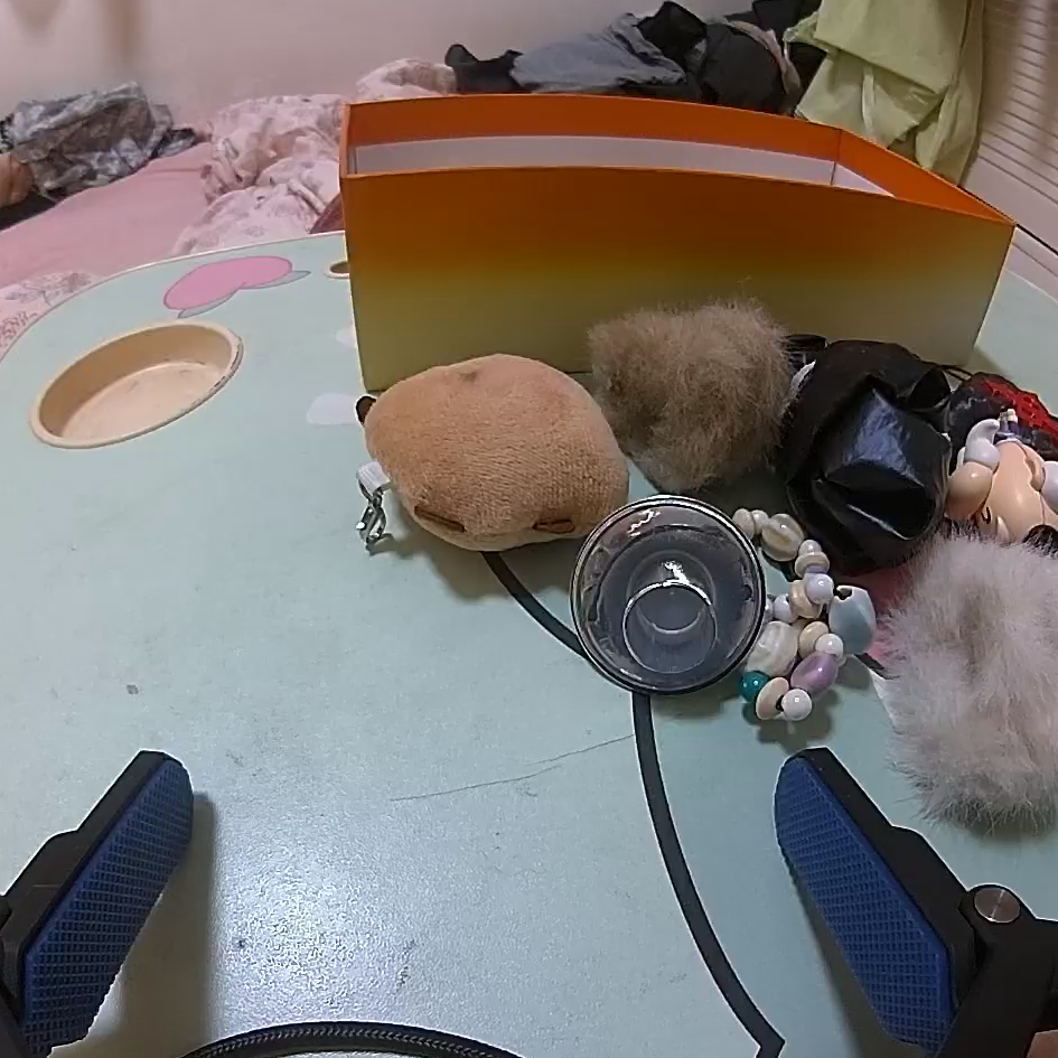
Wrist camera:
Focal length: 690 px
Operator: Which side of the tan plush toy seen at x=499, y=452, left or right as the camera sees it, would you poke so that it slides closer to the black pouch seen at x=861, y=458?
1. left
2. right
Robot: 1.
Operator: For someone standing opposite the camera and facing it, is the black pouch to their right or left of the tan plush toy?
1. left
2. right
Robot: 1.
